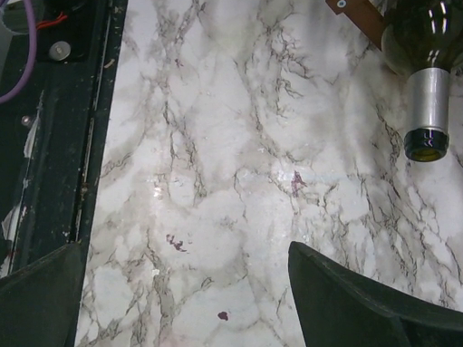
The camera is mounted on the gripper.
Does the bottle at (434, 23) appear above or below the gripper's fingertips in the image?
In the image, the bottle at (434, 23) is above the gripper's fingertips.
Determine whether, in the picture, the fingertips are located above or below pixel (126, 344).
The fingertips appear above pixel (126, 344) in the picture.
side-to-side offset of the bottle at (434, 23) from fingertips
Probably 19.4 cm right.
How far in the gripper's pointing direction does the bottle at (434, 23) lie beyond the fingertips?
Close to 20.6 cm.
